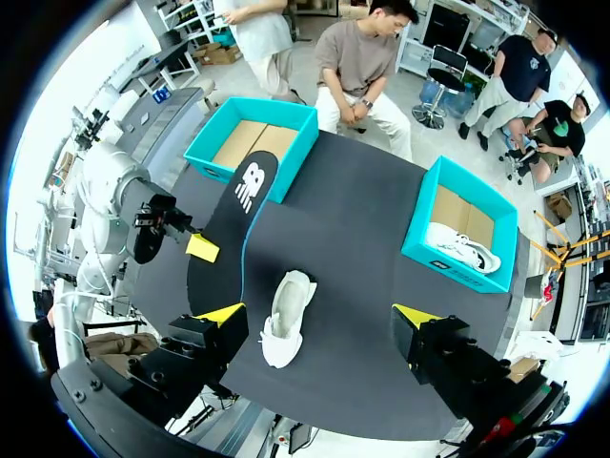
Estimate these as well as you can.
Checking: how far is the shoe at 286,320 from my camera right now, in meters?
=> 0.440 m
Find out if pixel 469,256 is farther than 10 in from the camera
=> yes
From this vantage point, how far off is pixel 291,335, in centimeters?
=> 44.1 cm
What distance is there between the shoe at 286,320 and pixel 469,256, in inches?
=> 20.9 in
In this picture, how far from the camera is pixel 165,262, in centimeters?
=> 59.0 cm
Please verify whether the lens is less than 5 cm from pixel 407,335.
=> no
